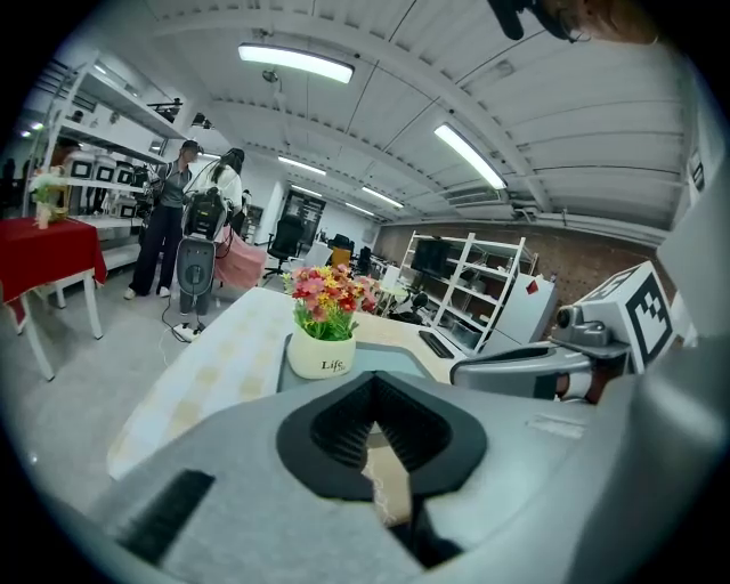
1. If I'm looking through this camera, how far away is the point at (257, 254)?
I'd say 179.4 centimetres.
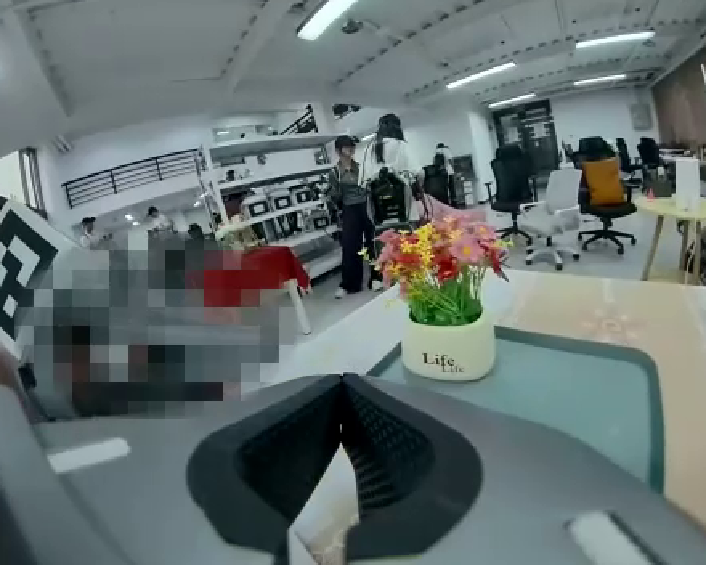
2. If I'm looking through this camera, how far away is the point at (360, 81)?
I'd say 335.4 centimetres.
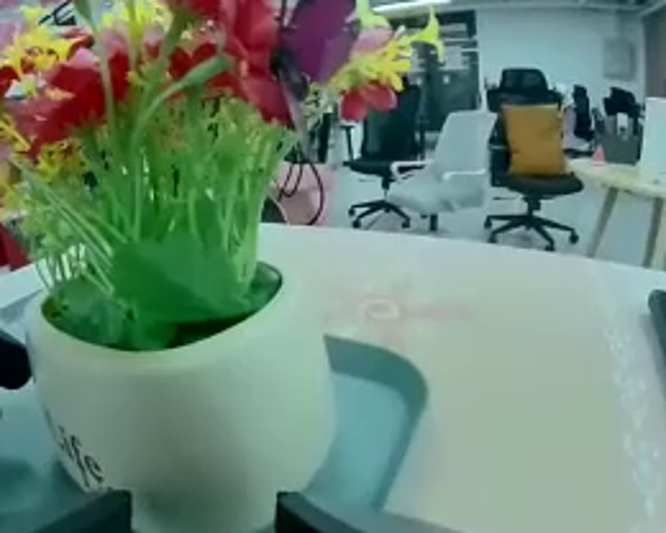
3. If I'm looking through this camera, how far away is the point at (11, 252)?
I'd say 131.1 centimetres.
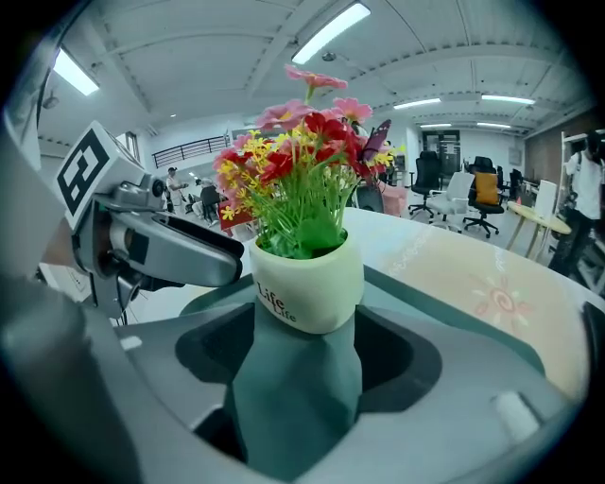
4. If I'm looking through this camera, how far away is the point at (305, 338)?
I'd say 12.0 centimetres.
